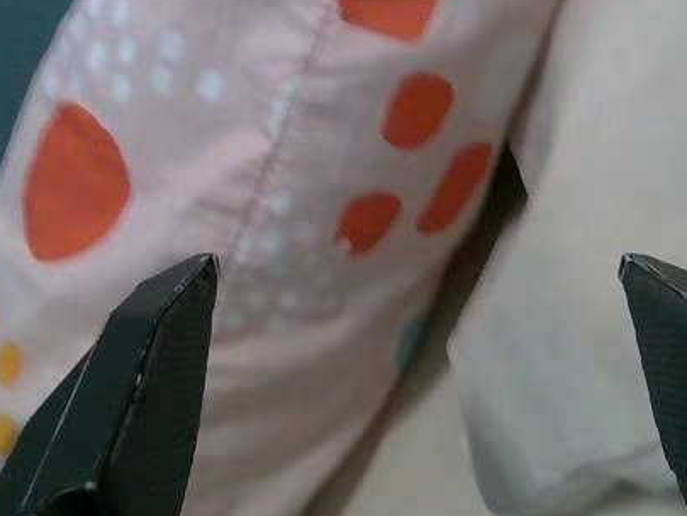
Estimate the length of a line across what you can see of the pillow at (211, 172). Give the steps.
Physical size: about 16.1 cm
Edges: (25, 104), (449, 259)
Size in the image = sqrt((449 - 25)^2 + (259 - 104)^2) = 451 px
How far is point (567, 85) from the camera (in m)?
0.171
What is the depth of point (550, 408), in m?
0.158
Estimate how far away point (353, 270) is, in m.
0.207
